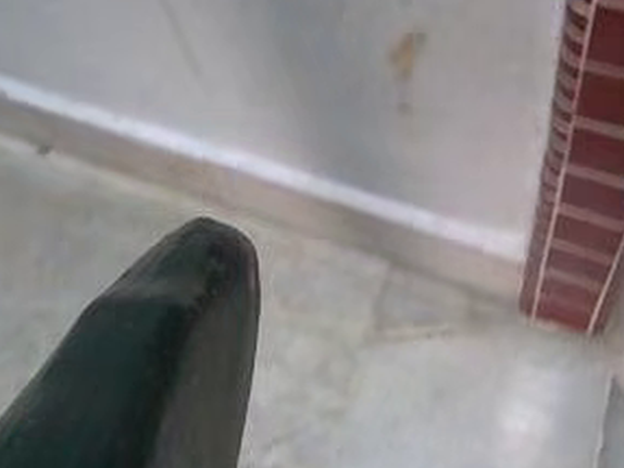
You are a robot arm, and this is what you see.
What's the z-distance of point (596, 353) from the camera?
The depth is 758 millimeters.
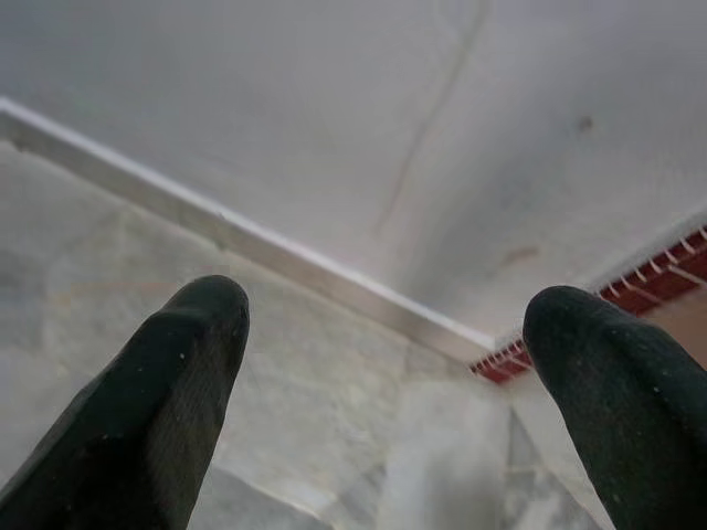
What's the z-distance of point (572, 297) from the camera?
The depth is 91 millimeters.
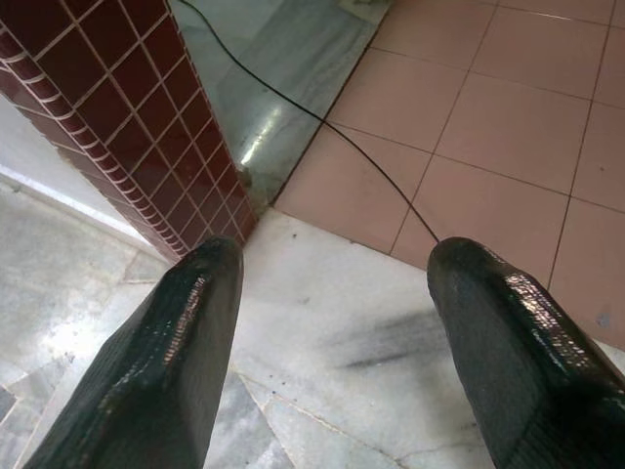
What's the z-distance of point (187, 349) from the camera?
The depth is 61 millimeters.
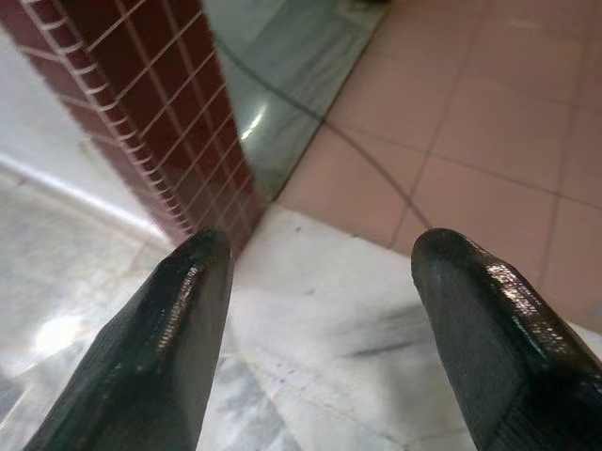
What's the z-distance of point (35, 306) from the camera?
The depth is 777 millimeters.
